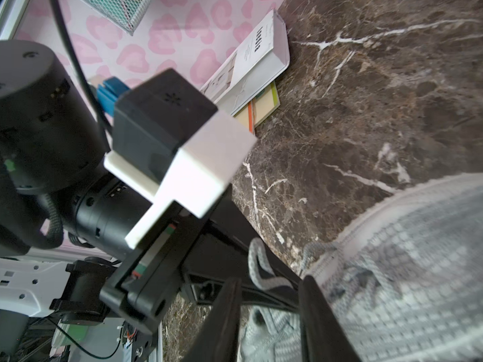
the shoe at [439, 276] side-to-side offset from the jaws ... right: 98mm
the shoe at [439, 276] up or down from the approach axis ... down
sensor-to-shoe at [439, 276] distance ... 129mm
